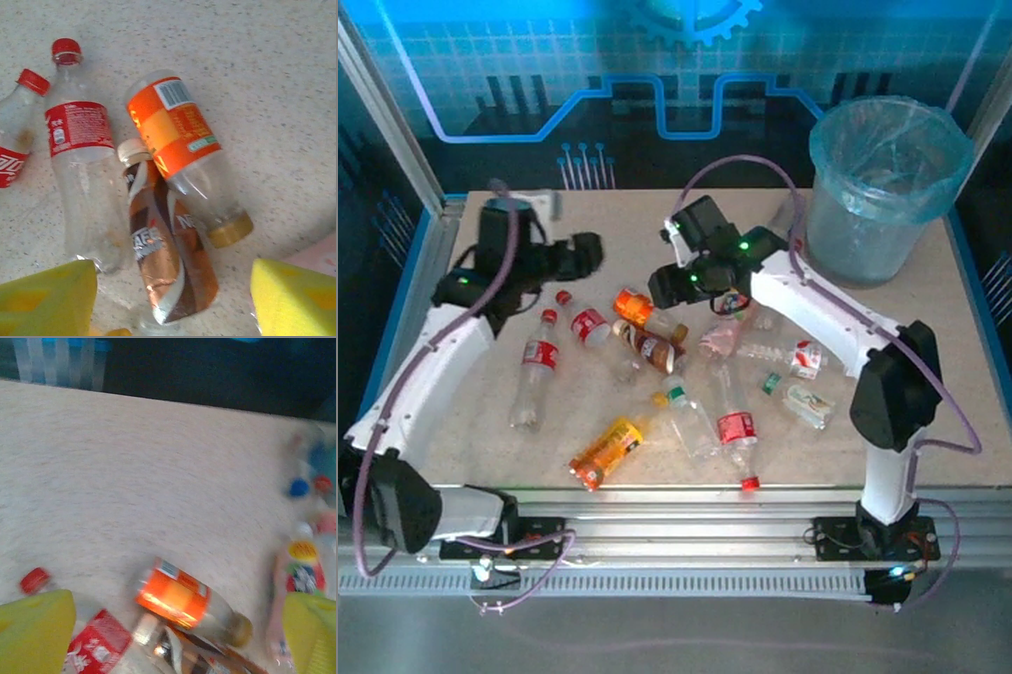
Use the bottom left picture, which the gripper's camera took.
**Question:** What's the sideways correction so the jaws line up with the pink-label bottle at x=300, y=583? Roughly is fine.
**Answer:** 6 in to the right

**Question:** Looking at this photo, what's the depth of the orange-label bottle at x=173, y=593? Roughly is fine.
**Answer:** 12 in

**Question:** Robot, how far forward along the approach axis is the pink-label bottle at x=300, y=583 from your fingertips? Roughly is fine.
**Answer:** 8 in

